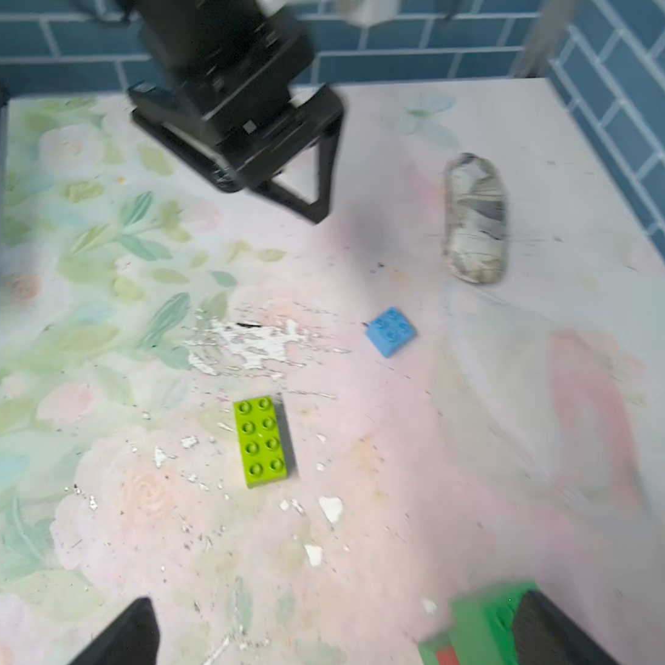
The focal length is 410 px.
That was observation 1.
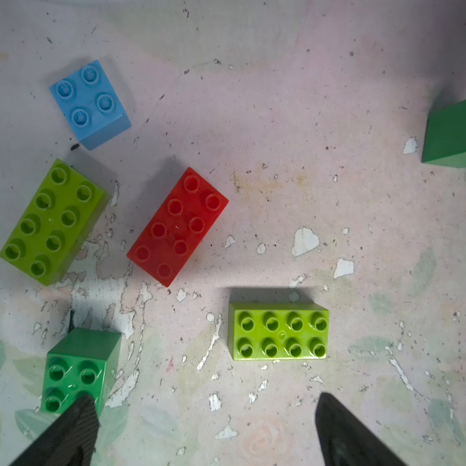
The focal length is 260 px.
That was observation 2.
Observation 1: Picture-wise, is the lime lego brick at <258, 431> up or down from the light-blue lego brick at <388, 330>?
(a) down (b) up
(a) down
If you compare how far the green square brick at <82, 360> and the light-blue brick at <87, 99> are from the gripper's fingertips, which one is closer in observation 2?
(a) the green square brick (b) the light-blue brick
(a) the green square brick
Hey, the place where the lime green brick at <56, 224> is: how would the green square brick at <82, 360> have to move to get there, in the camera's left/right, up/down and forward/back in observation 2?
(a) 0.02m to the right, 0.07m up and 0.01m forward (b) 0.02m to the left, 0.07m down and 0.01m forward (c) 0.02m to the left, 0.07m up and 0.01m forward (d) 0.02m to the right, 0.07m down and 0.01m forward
(c) 0.02m to the left, 0.07m up and 0.01m forward
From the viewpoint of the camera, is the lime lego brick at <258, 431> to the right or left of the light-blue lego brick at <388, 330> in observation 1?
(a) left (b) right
(a) left
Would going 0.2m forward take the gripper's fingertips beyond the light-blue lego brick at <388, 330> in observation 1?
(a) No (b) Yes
(a) No
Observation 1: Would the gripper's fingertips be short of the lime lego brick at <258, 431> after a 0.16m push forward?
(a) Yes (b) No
(a) Yes
